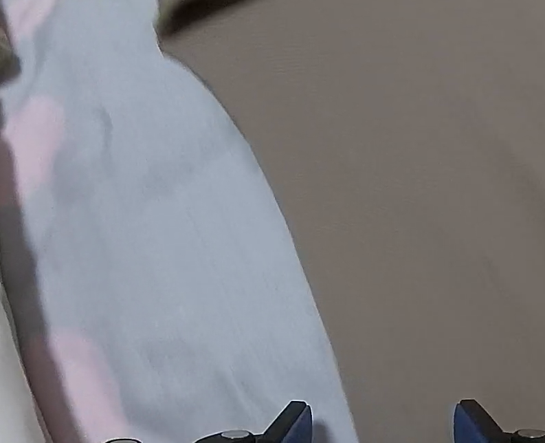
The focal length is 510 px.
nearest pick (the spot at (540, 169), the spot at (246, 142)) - the spot at (540, 169)
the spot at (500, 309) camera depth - 6.7 inches
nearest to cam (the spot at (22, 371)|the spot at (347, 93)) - the spot at (22, 371)
